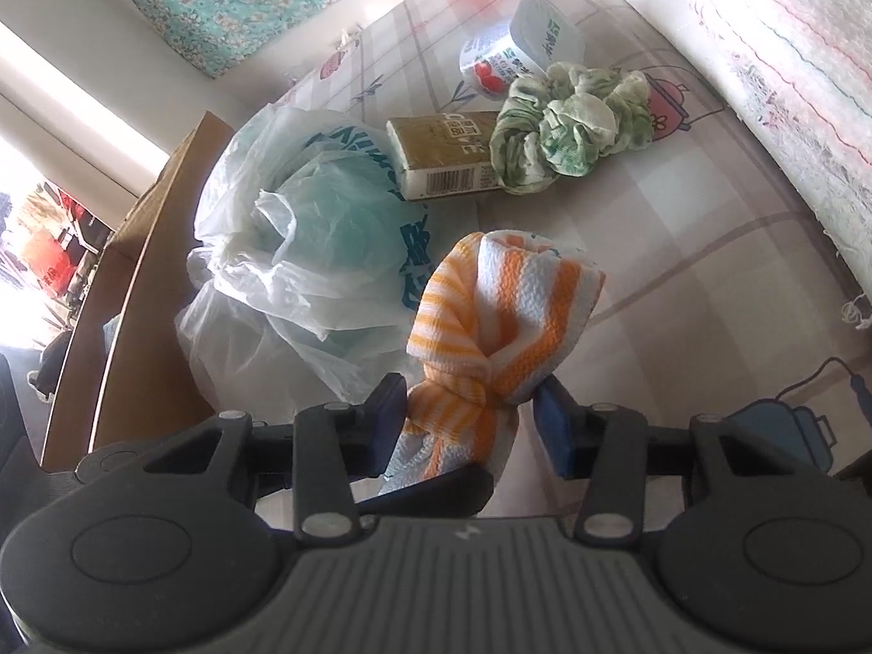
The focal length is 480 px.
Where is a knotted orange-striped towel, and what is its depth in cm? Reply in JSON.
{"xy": [513, 305], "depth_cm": 13.1}
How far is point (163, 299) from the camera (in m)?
0.300
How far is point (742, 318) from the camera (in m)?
0.165
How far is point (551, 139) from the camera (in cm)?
21.7
